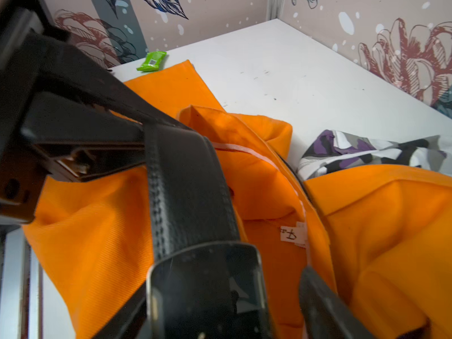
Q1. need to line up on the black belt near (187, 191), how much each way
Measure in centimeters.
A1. left 2.0; up 4.4

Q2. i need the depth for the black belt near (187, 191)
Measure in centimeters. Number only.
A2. 8.0

